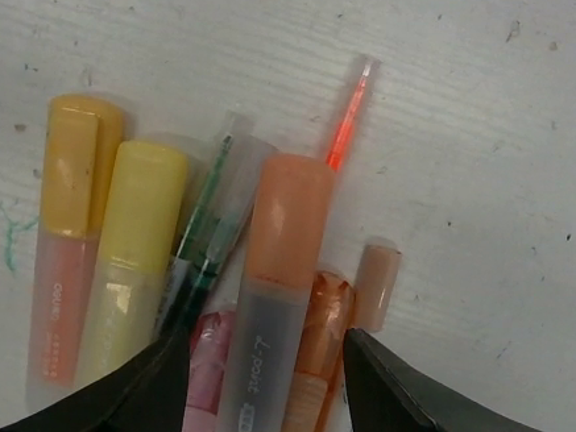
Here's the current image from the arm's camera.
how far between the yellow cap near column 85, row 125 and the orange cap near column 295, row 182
68 millimetres
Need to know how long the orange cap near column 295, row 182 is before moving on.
41 millimetres
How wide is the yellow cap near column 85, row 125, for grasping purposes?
21 millimetres
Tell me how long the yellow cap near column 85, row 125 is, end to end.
45 millimetres
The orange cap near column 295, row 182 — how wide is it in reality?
23 millimetres
